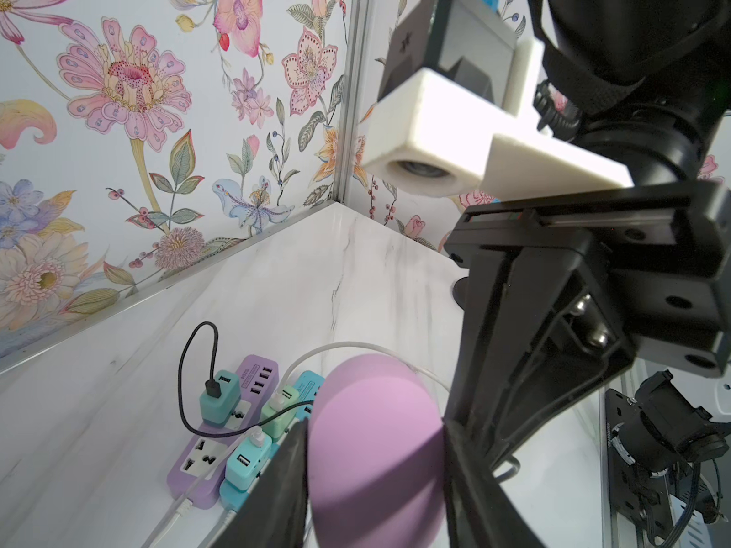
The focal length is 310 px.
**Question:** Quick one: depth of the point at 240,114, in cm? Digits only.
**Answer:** 56.9

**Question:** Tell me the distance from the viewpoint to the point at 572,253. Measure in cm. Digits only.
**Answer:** 10.3

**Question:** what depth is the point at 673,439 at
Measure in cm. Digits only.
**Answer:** 35.4

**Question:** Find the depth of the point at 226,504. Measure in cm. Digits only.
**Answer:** 32.1

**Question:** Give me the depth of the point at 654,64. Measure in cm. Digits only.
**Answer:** 10.9

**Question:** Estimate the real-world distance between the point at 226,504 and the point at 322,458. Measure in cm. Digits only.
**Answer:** 32.6

